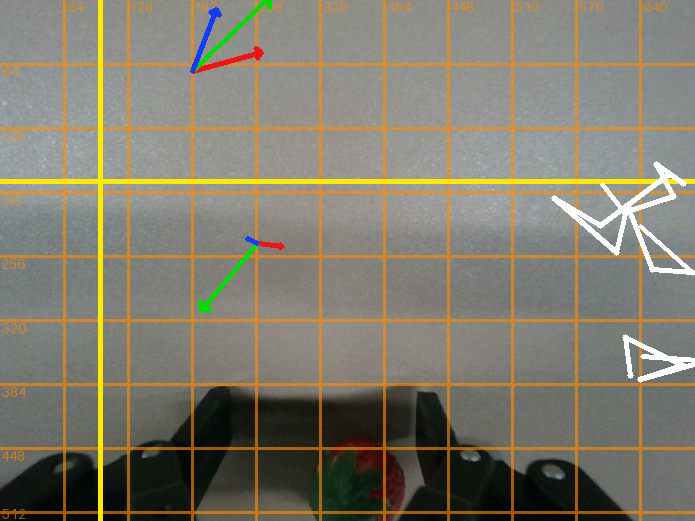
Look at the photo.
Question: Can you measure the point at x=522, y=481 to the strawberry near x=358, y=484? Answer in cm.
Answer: 5.1

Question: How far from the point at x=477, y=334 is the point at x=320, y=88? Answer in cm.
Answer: 10.2

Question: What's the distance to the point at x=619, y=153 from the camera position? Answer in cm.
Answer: 15.1

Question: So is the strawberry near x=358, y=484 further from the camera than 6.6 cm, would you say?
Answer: Yes.

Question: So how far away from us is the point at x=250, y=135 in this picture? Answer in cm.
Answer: 13.8

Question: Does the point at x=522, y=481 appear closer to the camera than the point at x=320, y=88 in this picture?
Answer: Yes.

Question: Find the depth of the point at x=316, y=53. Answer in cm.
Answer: 13.7

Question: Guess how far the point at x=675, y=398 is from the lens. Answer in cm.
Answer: 16.5

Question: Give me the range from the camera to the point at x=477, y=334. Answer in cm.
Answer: 15.4

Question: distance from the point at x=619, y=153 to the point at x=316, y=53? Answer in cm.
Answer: 11.3

